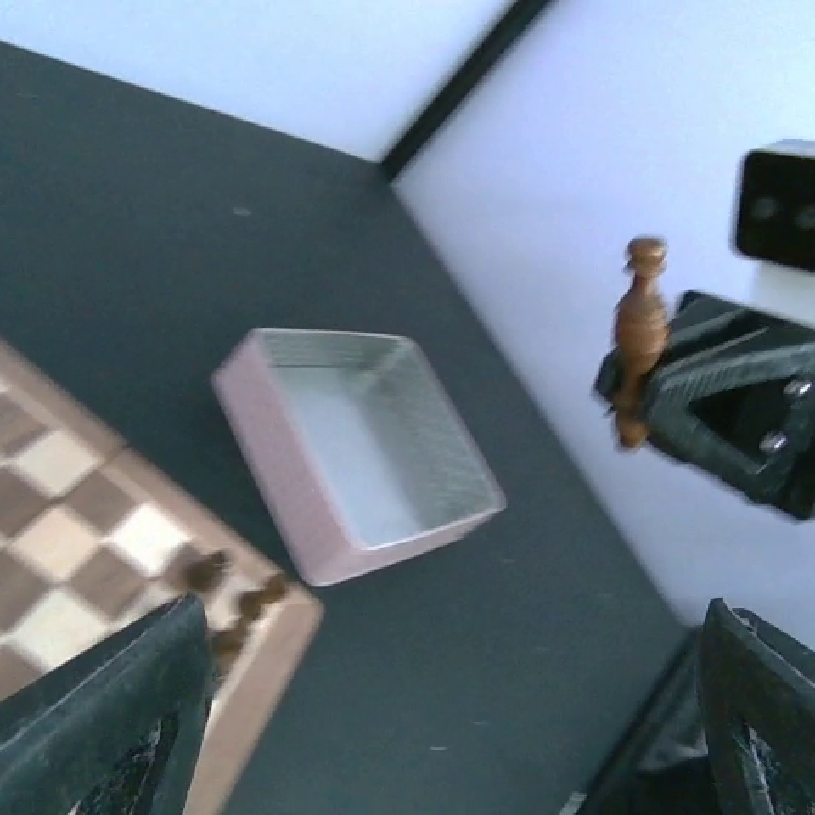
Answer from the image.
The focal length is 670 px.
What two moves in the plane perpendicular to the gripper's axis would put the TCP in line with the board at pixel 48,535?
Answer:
left: 7.4 in, down: 4.3 in
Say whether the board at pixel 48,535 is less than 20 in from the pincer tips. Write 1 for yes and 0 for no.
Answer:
1
